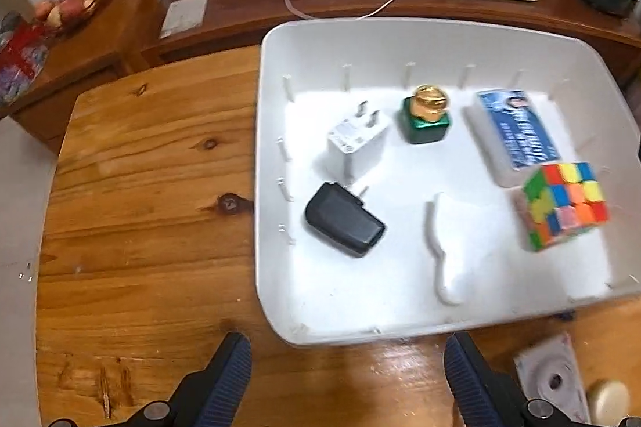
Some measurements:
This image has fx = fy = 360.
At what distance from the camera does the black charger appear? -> 10.1 inches.
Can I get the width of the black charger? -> 1.5 inches.
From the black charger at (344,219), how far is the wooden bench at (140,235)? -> 7.1 inches.
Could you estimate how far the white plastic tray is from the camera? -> 9.0 inches.
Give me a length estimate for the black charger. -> 2.3 inches.
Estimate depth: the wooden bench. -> 11.0 inches.
